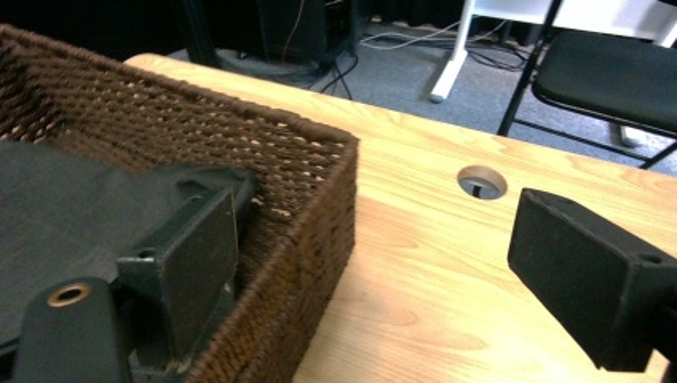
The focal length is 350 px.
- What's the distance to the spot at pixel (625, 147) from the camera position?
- 125.9 centimeters
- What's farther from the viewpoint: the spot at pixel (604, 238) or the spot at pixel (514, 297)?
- The spot at pixel (514, 297)
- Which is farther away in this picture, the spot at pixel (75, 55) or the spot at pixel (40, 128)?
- The spot at pixel (40, 128)
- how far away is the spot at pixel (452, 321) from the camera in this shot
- 25.9 centimeters
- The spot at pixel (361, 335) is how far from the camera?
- 25.3 centimeters
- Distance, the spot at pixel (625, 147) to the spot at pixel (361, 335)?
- 146.6 centimeters
